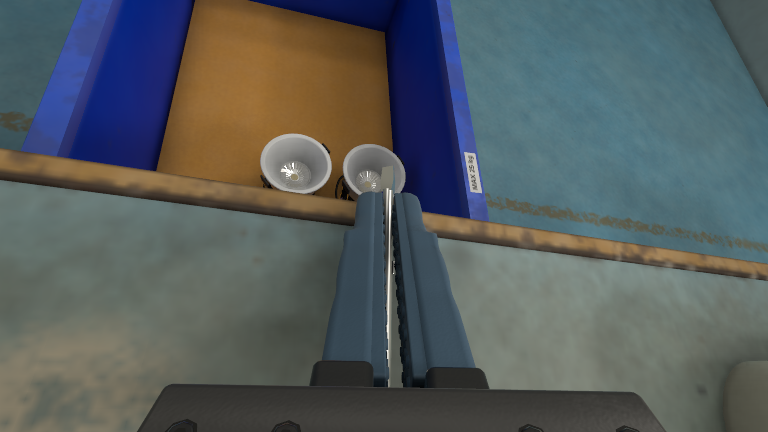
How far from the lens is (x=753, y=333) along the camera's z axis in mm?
225

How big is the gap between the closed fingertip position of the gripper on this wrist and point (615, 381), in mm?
146

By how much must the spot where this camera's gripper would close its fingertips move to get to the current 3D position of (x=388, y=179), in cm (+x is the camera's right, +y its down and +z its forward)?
(0.1, -1.5, 0.9)

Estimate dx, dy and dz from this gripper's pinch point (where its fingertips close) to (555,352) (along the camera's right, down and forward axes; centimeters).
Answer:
(8.3, 7.1, 0.9)

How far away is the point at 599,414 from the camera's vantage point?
0.057 m

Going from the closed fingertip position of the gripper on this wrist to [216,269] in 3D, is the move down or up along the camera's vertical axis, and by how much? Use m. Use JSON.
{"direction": "down", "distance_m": 0.025}

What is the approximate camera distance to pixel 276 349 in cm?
14.1

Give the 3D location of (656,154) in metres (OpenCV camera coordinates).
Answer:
(1.203, -0.272, 1.579)

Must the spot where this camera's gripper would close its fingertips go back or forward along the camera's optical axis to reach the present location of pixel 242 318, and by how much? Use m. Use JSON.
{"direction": "back", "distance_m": 0.027}

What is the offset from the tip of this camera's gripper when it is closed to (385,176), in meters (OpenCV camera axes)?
(-0.001, -0.016, 0.010)

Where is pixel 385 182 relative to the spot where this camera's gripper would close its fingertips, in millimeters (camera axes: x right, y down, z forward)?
(-1, -13, 8)

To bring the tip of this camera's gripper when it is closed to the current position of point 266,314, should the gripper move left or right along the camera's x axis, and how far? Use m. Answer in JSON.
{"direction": "left", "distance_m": 0.049}

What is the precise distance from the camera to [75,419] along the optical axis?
0.379 feet

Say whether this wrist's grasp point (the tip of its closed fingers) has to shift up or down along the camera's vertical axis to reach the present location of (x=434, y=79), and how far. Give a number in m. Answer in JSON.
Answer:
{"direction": "up", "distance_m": 0.181}

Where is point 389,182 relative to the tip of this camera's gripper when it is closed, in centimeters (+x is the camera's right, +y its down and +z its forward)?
(0.1, -1.3, 0.7)

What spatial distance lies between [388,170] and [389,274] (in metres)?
0.054

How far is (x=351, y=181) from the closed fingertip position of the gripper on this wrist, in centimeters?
32.0

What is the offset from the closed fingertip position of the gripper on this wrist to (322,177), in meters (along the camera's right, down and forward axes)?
(-0.082, -0.047, 0.301)

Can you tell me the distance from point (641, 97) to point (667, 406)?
2006mm

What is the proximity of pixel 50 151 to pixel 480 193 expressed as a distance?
376mm
